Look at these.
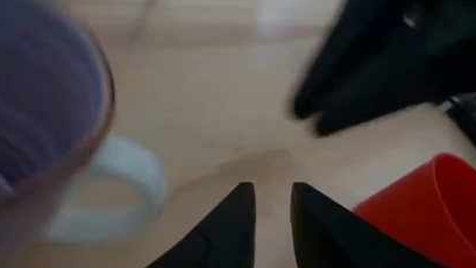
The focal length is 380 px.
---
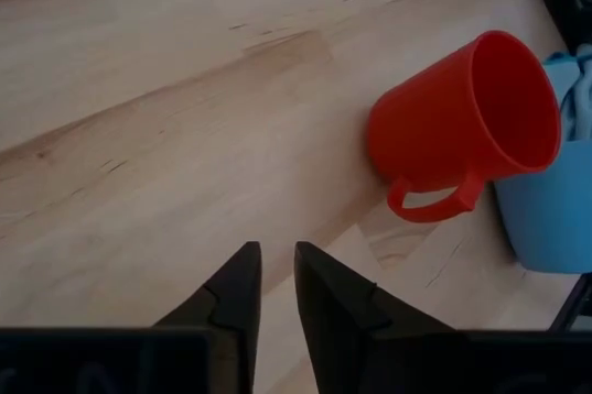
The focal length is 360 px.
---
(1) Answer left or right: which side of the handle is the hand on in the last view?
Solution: left
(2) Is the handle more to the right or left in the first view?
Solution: left
